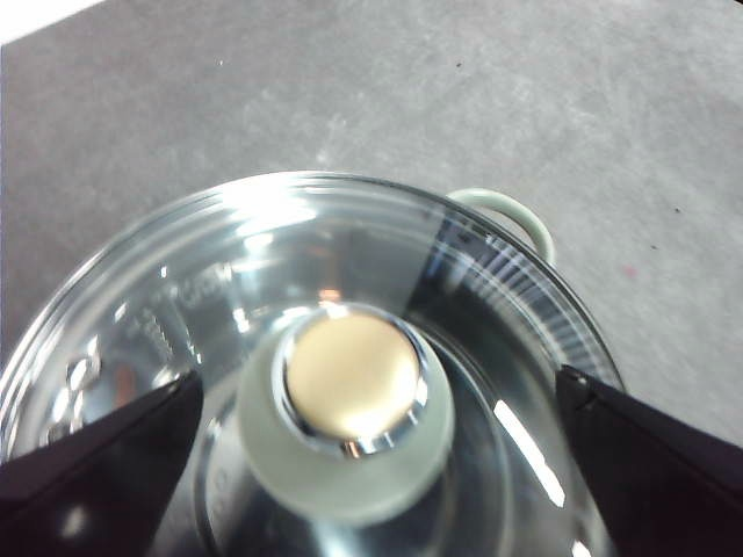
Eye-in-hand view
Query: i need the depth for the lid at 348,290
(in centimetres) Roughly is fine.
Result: Roughly 28 cm from the viewpoint.
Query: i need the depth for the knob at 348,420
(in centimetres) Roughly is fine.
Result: Roughly 15 cm from the viewpoint.
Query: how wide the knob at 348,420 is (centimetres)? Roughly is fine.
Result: Roughly 7 cm.
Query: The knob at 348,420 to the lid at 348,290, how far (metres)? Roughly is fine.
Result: They're about 0.14 m apart.
